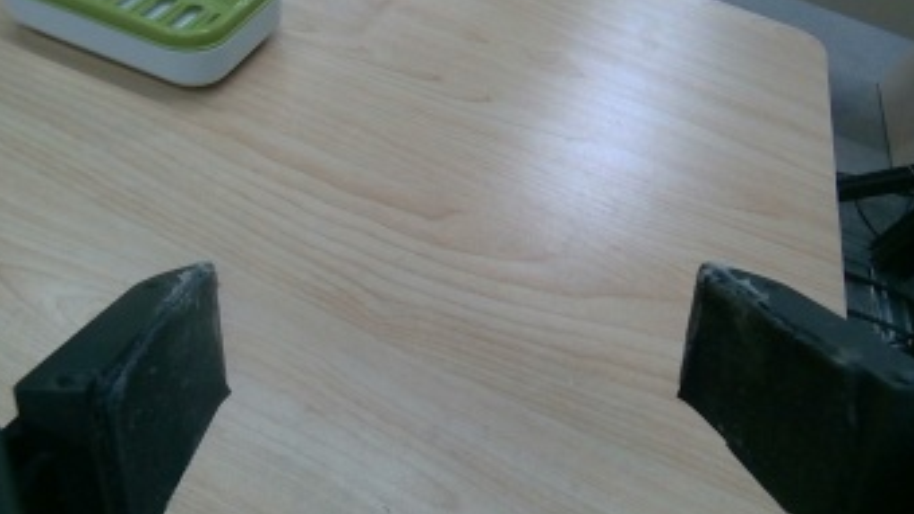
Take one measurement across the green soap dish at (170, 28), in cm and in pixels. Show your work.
Physical size: about 13.5 cm
Opposite edges: (17, 20), (278, 20)
Size in the image = 278 - 17 = 261 px
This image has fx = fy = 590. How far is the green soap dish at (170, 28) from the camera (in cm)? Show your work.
Distance = focal length * physical size / size in the image = 590 * 13.5 / 261 = 30.5 cm
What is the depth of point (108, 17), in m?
0.288
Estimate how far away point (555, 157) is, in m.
0.327
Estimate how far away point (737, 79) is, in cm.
40.7
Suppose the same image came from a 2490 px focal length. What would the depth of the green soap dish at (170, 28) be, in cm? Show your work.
Distance = focal length * physical size / size in the image = 2490 * 13.5 / 261 = 128.8 cm
